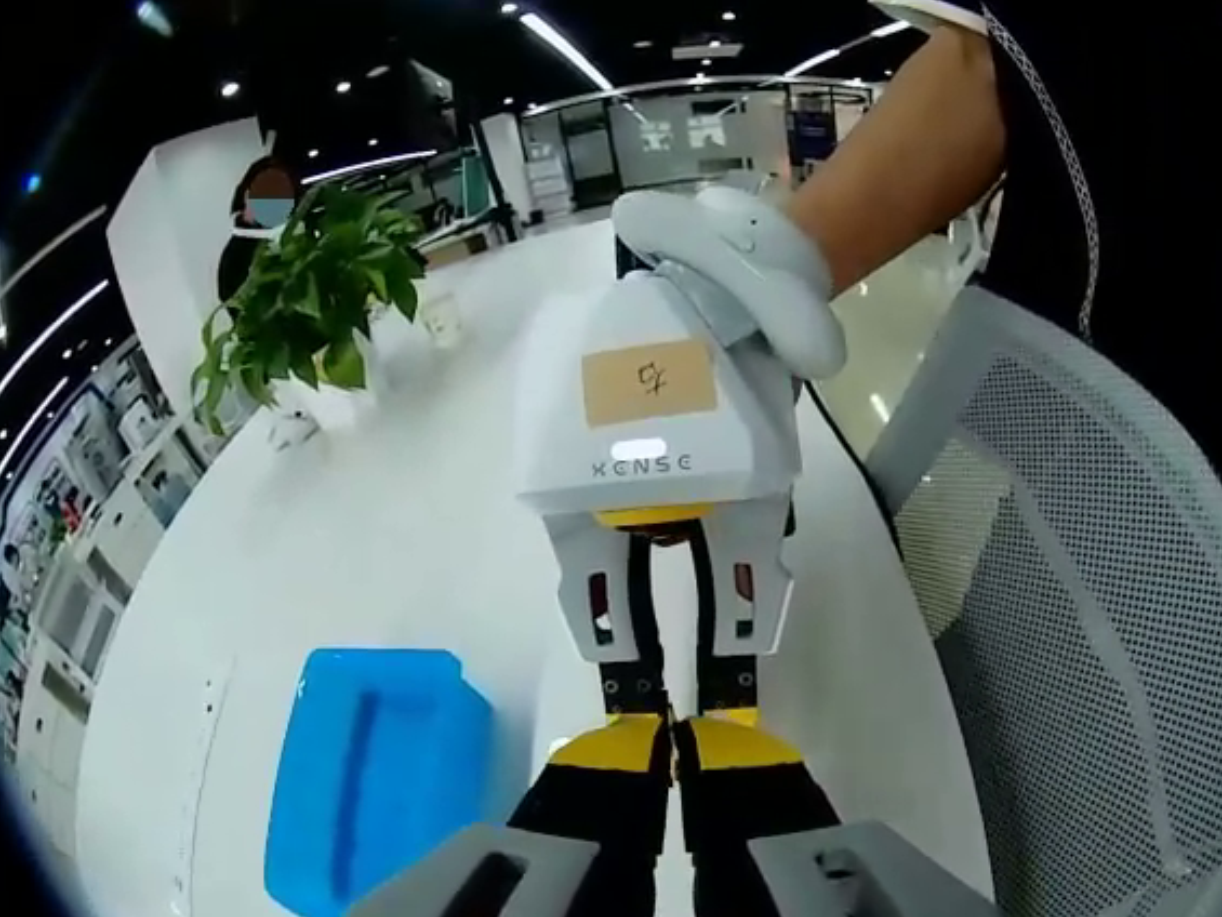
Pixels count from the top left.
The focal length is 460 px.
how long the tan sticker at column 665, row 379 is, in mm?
24 mm
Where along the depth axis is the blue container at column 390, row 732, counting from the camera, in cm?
22.1 cm
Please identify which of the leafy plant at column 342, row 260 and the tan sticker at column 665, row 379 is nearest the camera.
the tan sticker
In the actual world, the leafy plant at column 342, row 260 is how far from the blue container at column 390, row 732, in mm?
519 mm
